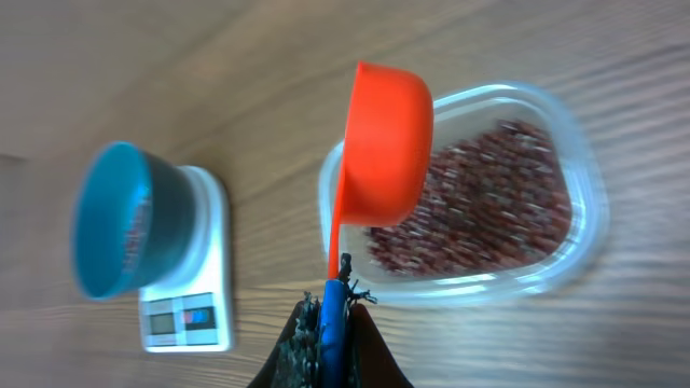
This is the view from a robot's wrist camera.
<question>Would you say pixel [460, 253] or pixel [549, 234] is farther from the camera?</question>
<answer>pixel [460, 253]</answer>
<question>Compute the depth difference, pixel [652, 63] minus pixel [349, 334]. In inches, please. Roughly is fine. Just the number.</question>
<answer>6</answer>
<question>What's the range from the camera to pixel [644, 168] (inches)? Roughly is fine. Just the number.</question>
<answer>8</answer>
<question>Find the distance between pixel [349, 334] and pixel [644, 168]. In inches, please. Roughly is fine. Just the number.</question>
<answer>9</answer>
